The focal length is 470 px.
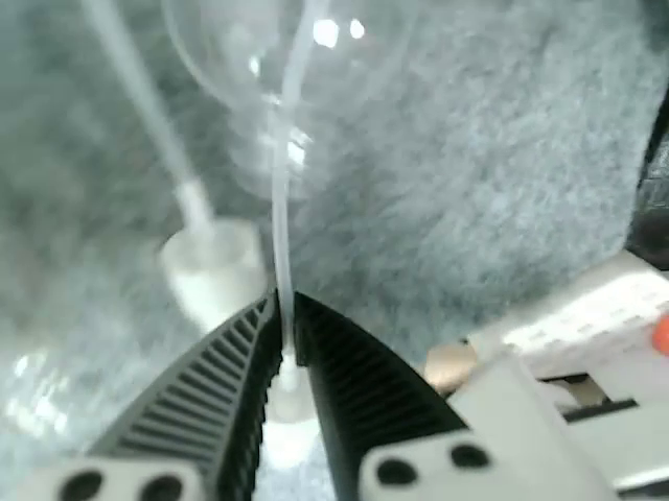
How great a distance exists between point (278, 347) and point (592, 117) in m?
0.10

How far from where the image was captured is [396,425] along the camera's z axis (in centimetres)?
8.7

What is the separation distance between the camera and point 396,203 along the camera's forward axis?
0.428 ft

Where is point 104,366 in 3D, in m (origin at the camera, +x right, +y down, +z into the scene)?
(-0.067, 0.035, 0.143)

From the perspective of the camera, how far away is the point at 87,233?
0.12 meters

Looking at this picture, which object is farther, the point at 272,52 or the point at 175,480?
the point at 272,52

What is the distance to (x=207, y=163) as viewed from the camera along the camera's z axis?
4.35 inches

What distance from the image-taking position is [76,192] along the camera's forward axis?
108mm

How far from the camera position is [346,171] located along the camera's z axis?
4.72 inches

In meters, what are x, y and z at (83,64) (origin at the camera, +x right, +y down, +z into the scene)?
(-0.048, -0.036, 0.092)

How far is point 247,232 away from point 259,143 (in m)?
0.03

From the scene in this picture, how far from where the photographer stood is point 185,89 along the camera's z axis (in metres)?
0.10

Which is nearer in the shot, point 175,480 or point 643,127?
point 175,480

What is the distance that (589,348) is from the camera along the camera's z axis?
0.477ft

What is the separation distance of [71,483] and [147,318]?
0.07 meters

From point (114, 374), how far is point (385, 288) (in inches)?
3.44
